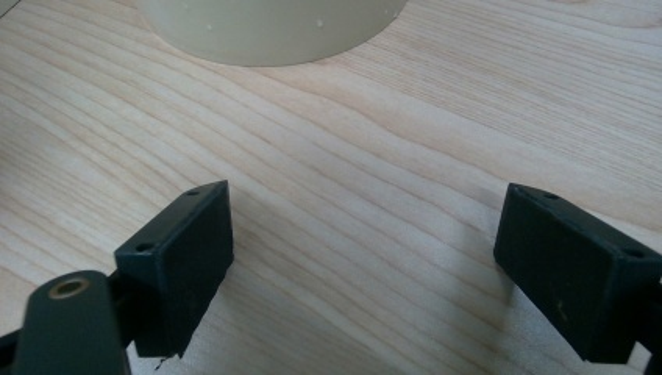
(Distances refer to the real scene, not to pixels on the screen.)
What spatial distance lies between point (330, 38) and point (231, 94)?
0.045m

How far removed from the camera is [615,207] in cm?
11.0

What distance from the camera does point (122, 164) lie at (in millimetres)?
118

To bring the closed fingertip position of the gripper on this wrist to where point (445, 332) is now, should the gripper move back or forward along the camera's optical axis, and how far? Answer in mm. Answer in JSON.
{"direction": "back", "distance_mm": 20}

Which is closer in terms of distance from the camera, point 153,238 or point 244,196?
point 153,238

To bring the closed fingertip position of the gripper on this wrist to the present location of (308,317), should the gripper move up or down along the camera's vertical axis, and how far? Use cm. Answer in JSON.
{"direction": "down", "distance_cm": 2.8}

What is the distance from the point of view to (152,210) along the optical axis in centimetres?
11.0

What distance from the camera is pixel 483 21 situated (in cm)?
15.1

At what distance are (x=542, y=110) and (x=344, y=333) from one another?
110 millimetres

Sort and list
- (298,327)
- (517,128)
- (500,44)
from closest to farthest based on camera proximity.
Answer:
(298,327) < (517,128) < (500,44)

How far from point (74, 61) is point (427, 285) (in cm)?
16.5

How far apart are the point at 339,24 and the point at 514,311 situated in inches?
4.51

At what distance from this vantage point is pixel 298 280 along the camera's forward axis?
99 millimetres

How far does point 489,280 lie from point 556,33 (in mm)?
119

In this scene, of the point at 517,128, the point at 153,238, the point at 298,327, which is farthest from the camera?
the point at 517,128

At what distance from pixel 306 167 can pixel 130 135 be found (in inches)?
2.64

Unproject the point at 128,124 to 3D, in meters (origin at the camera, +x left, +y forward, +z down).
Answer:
(0.076, 0.127, -0.024)

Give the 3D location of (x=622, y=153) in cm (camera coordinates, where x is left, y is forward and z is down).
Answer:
(-10.3, 11.9, -1.2)

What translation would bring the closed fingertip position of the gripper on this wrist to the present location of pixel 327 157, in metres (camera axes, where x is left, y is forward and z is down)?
(0.010, 0.007, -0.019)

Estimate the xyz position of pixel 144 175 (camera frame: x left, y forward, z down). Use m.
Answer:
(0.064, 0.116, -0.004)

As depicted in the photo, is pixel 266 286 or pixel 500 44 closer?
pixel 266 286

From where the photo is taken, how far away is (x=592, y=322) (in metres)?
0.062

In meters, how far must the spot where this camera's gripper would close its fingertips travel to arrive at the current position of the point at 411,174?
0.023

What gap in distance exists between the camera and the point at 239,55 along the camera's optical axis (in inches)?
5.30

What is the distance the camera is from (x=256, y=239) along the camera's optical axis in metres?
0.105

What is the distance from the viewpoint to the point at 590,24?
0.149m

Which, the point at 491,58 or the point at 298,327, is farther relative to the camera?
the point at 491,58
